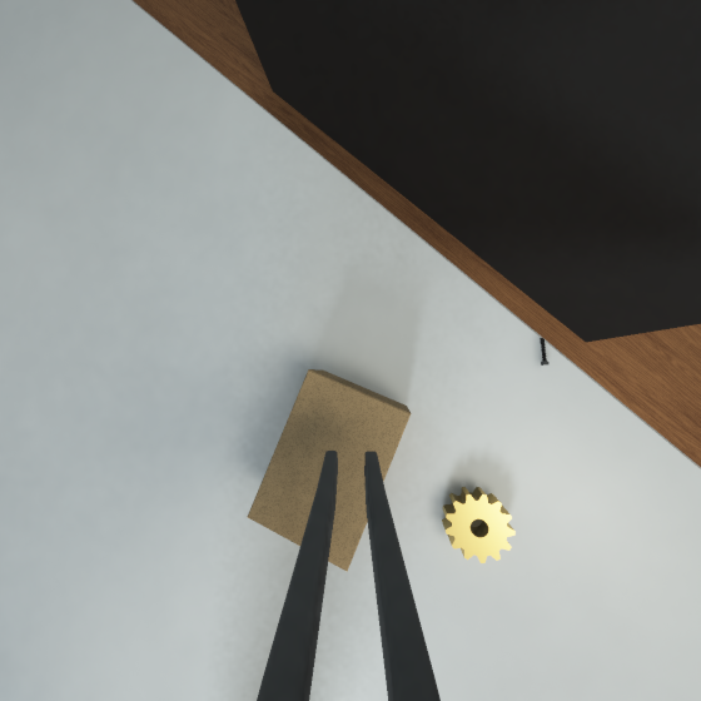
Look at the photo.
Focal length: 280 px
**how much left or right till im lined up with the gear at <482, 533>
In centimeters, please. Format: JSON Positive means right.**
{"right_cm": 9}

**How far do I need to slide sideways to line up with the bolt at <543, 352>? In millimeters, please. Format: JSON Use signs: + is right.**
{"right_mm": 138}

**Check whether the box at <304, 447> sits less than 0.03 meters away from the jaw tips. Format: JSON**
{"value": false}

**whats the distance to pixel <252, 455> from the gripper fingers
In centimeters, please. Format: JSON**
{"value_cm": 12}

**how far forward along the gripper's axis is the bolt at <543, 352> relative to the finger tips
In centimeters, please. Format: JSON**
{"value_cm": 8}

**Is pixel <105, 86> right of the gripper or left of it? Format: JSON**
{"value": "left"}

